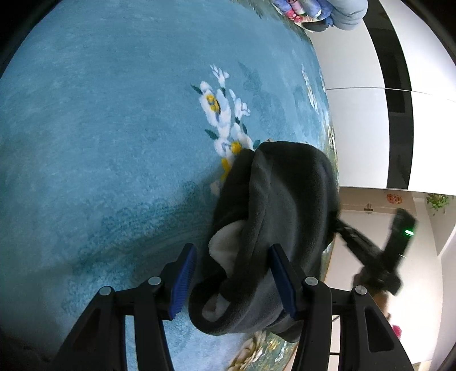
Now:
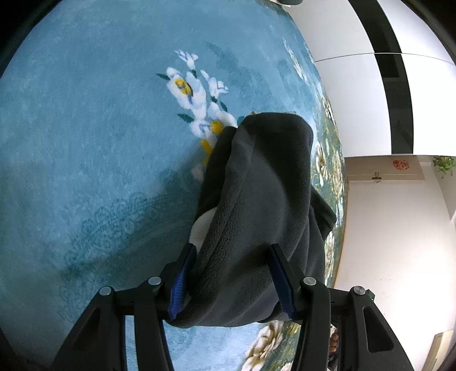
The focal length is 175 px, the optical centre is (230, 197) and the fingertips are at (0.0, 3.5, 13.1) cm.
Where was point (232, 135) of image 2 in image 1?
[251, 157]
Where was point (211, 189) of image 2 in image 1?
[228, 205]
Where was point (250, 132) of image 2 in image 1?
[267, 158]
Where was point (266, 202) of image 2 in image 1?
[284, 220]
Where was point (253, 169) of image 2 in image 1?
[272, 191]
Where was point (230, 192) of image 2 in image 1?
[259, 209]
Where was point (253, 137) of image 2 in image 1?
[270, 162]
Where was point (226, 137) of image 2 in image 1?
[244, 159]
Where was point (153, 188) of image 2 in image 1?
[175, 197]
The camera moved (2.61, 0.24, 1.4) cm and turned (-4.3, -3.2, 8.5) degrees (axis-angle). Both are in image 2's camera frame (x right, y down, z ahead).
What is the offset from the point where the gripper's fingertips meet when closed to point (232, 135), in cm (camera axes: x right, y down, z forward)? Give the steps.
In image 1: (251, 157)
Lens distortion: small
With the camera's turn undone = (251, 157) rotated by (4.3, 3.2, -8.5) degrees = (254, 139)
Parallax in x = 254 - 232 = 22 px
Pixels from centre = 254 - 230 = 24 px
Depth = (focal length * move right - pixels from centre * move ahead) / parallax = (175 * 2.61 - 24 * 1.4) / 22 = (456.75 - 33.6) / 22 = 423.15 / 22 = 19.2 cm
Right of the camera: about 0.2 cm
Down from the camera: about -7.1 cm
Offset = (right, down, depth) - fingertips = (0.2, -7.1, 19.2) - (0.0, 3.5, 13.1) = (0.2, -10.6, 6.1) cm
Between the fingers? no
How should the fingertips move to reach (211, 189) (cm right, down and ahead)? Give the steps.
In image 1: (228, 205)
Lens distortion: small
With the camera's turn undone = (228, 205) rotated by (4.3, 3.2, -8.5) degrees = (238, 191)
Parallax in x = 238 - 211 = 27 px
Pixels from centre = 238 - 230 = 8 px
Depth = (focal length * move right - pixels from centre * move ahead) / parallax = (175 * 2.61 - 8 * 1.4) / 27 = (456.75 - 11.2) / 27 = 445.55 / 27 = 16.5 cm
Right of the camera = (x - centre x) * depth / focal length = (211 - 230) * 16.5 / 175 = -1.8 cm
Down from the camera = (y - centre y) * depth / focal length = (189 - 197) * 16.5 / 175 = -0.8 cm
Offset = (right, down, depth) - fingertips = (-1.8, -0.8, 16.5) - (0.0, 3.5, 13.1) = (-1.8, -4.3, 3.4) cm
Between the fingers? no
